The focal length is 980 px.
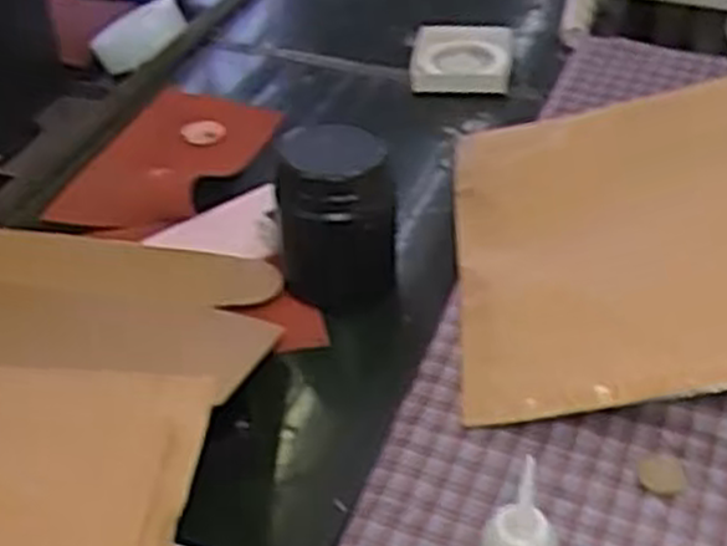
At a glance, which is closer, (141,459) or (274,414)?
(141,459)

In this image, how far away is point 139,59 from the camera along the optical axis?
4.678 feet

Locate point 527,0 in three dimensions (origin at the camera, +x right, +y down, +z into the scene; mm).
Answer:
(265, -438, 1582)

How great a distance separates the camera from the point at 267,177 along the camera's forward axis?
105.3cm

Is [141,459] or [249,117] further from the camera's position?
[249,117]

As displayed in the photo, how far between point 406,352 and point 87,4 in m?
0.949

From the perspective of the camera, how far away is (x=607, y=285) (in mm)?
828

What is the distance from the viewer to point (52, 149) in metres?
1.255

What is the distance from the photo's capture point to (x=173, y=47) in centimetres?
140.1

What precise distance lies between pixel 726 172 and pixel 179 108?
2.173 feet

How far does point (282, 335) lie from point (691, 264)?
0.364 metres

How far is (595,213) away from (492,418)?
22.3 cm

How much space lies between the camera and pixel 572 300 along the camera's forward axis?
2.729 feet

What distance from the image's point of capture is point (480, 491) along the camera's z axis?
0.744 metres

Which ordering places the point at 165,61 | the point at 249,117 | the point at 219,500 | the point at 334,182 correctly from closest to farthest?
1. the point at 219,500
2. the point at 334,182
3. the point at 249,117
4. the point at 165,61

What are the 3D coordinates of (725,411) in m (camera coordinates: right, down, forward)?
(0.290, 0.111, 0.777)

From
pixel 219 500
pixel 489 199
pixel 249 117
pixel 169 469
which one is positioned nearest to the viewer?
pixel 169 469

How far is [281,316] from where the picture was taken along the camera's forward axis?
933 mm

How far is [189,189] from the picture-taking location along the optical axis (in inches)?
42.38

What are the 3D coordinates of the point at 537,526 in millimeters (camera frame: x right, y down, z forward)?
(103, 150, 577)

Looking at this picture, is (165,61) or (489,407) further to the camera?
(165,61)

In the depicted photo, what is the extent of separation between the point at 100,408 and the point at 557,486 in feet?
1.123

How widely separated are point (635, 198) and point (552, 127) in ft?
0.480
